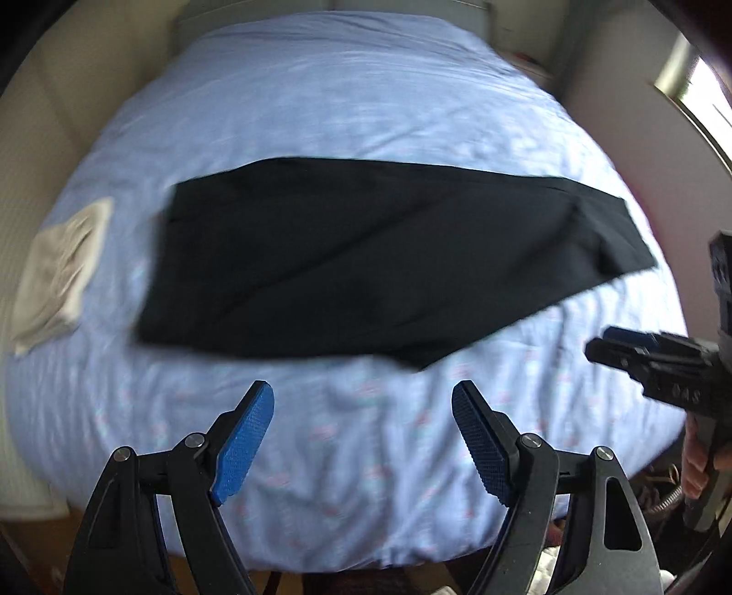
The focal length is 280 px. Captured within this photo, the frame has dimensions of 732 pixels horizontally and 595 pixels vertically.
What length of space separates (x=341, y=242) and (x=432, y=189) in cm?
15.6

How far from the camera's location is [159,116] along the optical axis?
1.510 feet

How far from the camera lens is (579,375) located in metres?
0.283

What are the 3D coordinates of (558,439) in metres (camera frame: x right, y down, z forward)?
(0.234, 0.154, 0.251)

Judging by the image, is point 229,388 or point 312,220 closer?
point 229,388

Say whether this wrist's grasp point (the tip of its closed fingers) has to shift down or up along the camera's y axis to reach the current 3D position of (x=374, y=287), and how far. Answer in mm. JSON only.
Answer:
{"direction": "up", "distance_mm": 58}

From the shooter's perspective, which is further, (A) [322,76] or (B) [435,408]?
(A) [322,76]

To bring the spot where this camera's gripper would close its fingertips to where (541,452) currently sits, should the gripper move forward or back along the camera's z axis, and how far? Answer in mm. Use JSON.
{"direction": "back", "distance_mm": 69}

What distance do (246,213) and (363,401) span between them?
0.260 meters

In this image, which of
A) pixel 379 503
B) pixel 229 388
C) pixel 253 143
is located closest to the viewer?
pixel 379 503

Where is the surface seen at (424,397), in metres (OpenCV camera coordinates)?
(0.062, 0.089, 0.274)

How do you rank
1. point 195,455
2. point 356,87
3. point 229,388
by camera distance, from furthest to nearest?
1. point 356,87
2. point 229,388
3. point 195,455

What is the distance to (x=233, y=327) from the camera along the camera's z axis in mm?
266

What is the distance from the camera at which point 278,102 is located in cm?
44.1

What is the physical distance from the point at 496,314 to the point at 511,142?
0.404m

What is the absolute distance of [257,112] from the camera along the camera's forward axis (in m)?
0.428

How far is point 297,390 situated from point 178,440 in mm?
157

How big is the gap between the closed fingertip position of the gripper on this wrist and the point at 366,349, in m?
0.145

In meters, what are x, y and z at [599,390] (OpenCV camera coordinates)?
(0.324, 0.109, 0.274)

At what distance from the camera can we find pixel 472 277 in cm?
31.0

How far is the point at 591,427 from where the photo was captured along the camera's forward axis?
0.256 meters

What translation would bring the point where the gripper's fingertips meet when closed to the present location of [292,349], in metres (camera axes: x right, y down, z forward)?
(-0.069, 0.004, 0.139)

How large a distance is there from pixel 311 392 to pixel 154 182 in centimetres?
45.2

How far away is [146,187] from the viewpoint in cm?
35.6

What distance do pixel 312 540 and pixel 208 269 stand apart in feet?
1.050

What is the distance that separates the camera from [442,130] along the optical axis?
1.408 ft

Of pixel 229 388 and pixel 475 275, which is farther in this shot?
pixel 475 275
